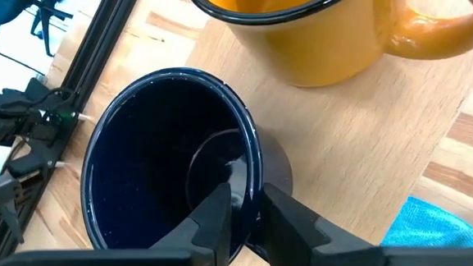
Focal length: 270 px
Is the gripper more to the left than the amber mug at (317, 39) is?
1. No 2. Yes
2. Yes
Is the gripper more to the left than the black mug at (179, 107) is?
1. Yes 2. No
2. No
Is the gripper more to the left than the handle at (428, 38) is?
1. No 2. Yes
2. Yes
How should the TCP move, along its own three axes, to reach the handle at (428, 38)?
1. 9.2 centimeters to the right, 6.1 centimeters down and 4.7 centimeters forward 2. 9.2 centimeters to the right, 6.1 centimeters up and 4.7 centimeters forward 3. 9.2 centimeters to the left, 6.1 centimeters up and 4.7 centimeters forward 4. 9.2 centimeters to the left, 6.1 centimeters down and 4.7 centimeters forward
2. 9.2 centimeters to the right, 6.1 centimeters up and 4.7 centimeters forward
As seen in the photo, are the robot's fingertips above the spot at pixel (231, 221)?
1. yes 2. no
1. yes
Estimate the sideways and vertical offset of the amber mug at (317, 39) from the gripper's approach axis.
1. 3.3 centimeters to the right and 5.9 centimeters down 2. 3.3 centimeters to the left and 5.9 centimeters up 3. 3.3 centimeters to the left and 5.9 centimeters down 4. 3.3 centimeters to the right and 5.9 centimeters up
4. 3.3 centimeters to the right and 5.9 centimeters up
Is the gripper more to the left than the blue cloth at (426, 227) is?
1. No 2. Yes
2. Yes
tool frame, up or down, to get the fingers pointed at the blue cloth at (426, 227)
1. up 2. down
2. down
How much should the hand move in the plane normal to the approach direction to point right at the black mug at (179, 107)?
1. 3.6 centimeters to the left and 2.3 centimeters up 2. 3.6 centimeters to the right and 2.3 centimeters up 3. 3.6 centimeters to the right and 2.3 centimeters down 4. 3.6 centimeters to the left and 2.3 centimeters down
1. 3.6 centimeters to the left and 2.3 centimeters up
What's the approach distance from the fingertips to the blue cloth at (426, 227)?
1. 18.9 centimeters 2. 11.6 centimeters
2. 11.6 centimeters
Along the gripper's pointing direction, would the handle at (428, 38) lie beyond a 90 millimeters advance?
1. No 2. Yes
1. No
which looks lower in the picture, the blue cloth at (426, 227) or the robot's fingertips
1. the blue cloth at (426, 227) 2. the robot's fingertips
1. the blue cloth at (426, 227)
